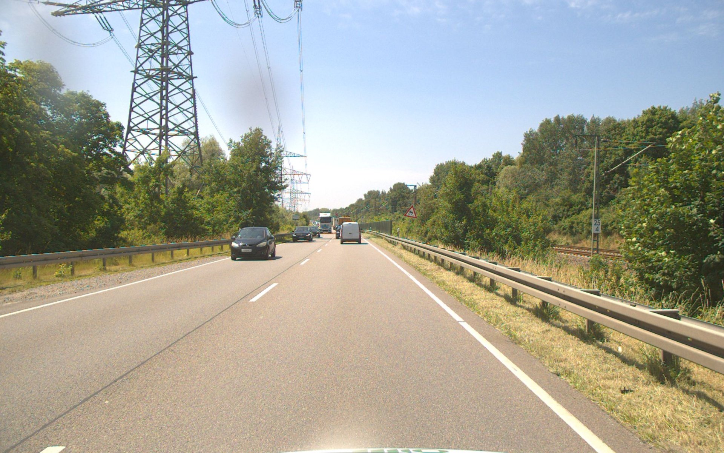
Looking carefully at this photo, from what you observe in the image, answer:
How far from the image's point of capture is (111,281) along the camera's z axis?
17018 mm

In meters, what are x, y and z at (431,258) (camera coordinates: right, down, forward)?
(2.54, 1.36, 24.20)

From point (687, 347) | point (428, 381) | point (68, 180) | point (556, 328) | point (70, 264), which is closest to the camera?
point (687, 347)

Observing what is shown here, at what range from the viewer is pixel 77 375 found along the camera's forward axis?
6162mm

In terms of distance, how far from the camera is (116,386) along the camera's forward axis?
5.71 metres

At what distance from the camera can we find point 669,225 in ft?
39.5

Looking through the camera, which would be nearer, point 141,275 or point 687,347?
point 687,347

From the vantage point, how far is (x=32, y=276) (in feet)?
65.1

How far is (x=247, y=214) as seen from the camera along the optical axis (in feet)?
183

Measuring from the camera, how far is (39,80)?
29.0 m

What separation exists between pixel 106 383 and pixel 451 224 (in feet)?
110

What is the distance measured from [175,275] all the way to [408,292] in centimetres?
878

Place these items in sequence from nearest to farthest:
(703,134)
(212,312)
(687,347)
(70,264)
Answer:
(687,347) → (212,312) → (703,134) → (70,264)

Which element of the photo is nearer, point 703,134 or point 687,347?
point 687,347

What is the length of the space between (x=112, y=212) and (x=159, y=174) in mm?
11807

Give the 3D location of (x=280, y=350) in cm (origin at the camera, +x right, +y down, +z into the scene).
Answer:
(-106, 147, 737)

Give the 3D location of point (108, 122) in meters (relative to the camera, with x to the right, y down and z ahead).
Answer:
(-14.02, -5.17, 32.92)

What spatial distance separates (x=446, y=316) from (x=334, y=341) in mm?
2804

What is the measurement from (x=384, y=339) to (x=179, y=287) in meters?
8.58

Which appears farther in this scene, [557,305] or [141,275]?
[141,275]

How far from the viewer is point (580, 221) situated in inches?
3029

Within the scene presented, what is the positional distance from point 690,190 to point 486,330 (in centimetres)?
606

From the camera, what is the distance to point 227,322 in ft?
30.9
